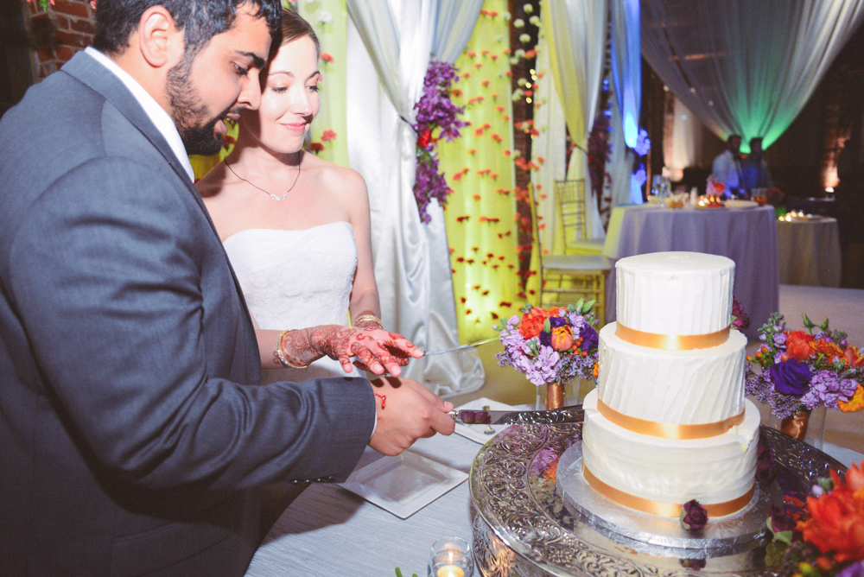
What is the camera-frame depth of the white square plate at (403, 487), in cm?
136.5
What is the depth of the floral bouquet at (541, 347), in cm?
151.8
